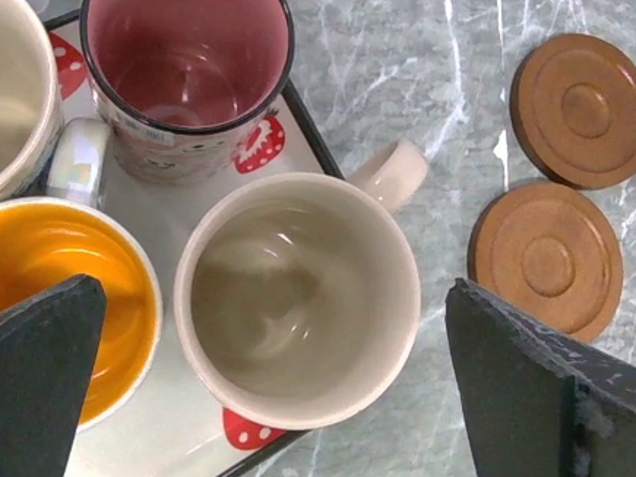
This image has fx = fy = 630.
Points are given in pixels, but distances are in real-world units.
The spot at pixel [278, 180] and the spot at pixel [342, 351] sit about 9.2 cm from each other.
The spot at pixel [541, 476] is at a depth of 9.4 cm.
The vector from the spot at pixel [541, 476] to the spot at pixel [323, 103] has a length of 32.4 cm.
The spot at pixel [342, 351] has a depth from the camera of 28.4 cm.
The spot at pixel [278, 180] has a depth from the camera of 23.3 cm.
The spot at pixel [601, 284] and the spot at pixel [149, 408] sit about 29.6 cm from each other.
